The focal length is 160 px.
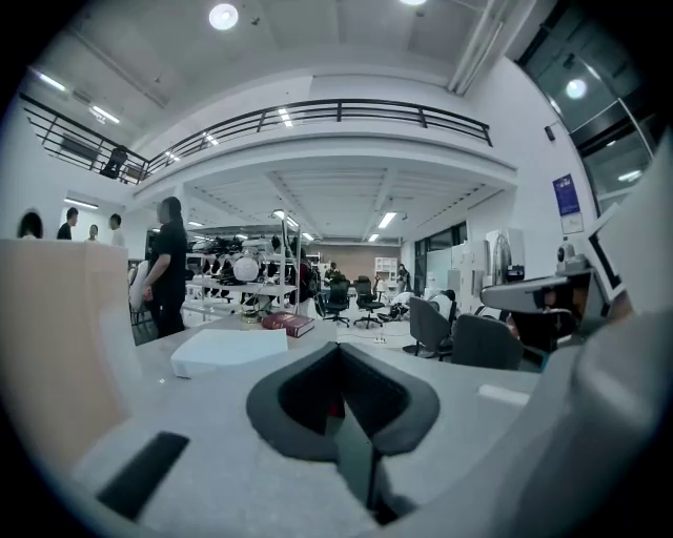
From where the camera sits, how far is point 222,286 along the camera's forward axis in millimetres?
1843

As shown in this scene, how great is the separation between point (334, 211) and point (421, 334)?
363.1 cm

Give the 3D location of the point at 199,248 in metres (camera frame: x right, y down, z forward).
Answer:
(-2.023, -0.222, 1.932)

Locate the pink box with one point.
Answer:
(52, 346)

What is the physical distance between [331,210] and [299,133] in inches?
99.52

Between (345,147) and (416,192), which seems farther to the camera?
(416,192)

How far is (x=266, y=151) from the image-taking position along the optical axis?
1.716m

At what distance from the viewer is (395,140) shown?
1573mm

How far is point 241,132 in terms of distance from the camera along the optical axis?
206.6 cm

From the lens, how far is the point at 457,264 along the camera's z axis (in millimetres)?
2495

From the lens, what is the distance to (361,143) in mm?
1616

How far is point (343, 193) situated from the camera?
10.320 ft

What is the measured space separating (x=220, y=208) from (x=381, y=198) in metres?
3.819

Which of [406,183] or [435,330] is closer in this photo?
[435,330]

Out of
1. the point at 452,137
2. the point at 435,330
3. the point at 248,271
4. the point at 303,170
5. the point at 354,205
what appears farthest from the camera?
the point at 354,205

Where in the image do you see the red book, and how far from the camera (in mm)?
(288,324), 682 mm

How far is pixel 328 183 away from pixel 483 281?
303.0 cm

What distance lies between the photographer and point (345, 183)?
274.5 cm

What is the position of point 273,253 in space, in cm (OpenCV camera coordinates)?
(-84.6, -13.4, 210.4)
